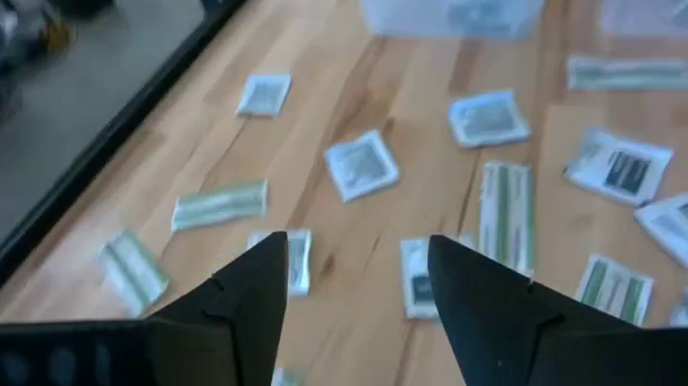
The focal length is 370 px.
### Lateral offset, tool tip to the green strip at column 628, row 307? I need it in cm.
That's 16.9 cm right.

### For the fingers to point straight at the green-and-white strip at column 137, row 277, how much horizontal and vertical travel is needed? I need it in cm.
Move 16.8 cm left and 11.9 cm down.

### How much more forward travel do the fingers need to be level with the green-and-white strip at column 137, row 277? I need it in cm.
15.9 cm along the approach axis.

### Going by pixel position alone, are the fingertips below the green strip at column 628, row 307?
No.

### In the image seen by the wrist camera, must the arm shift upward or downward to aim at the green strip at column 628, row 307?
I'd say down.

